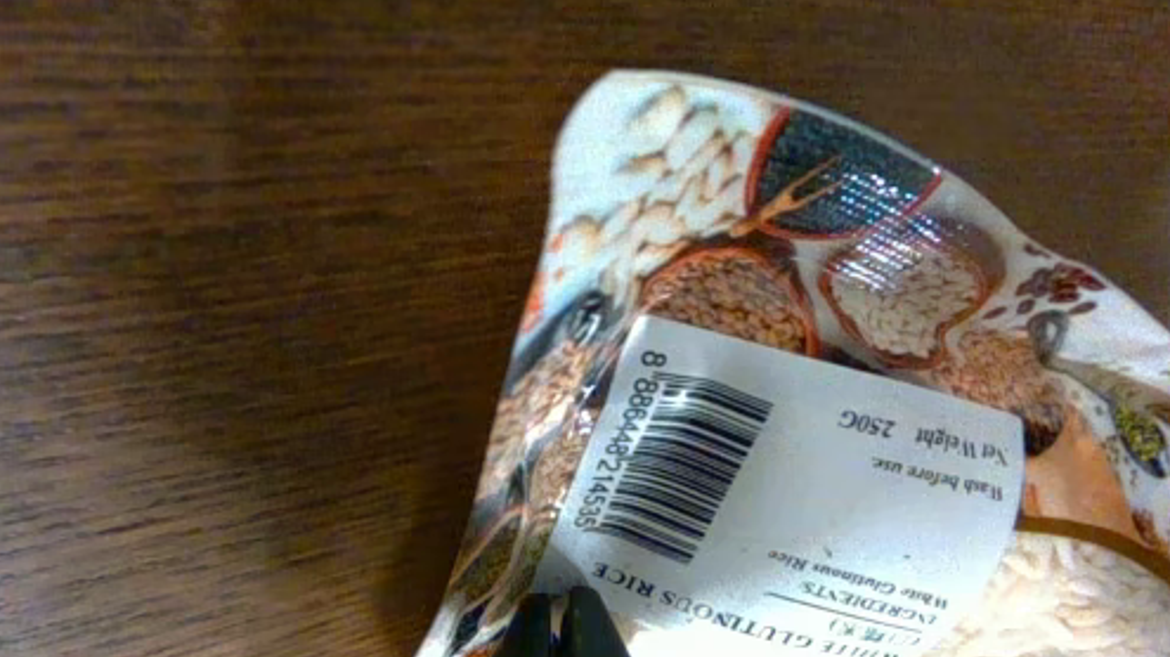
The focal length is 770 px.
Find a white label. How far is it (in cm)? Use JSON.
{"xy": [845, 499], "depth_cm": 8.8}
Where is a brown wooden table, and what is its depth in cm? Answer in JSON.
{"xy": [138, 358], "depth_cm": 6.0}
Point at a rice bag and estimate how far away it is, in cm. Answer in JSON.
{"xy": [991, 618], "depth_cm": 9.5}
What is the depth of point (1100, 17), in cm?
9.3
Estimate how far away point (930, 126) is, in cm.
8.9
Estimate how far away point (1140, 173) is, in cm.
11.6
